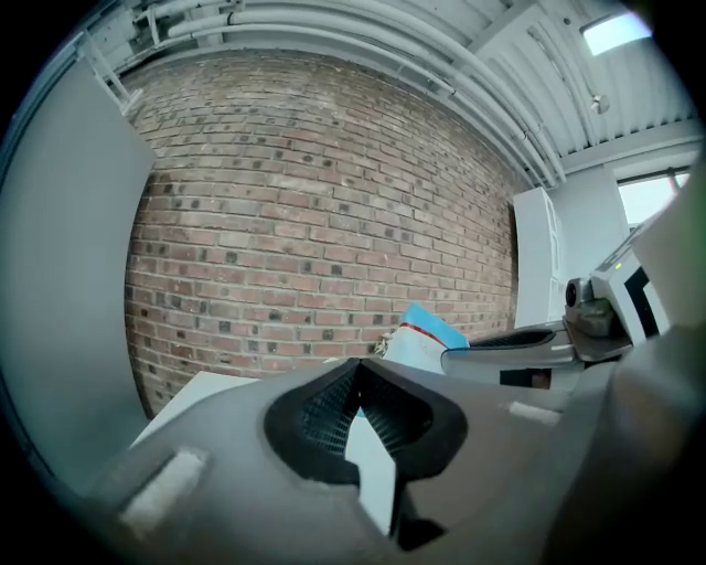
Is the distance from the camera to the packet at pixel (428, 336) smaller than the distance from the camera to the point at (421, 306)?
yes

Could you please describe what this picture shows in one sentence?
A fisheye view from a gripper shows a brick wall, a grey panel on the left, pale pipes along the ceiling, and a blue and white packet beyond the black gripper tips.

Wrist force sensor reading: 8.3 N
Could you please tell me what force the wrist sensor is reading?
8.3 N

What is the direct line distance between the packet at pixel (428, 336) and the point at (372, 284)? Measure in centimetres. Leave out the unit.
46.3

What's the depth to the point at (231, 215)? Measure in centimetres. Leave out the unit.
45.2

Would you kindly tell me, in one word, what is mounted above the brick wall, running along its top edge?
Pipes

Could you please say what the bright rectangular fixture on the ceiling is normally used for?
It is normally used to light the room.

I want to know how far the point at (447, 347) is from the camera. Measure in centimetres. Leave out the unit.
13.5

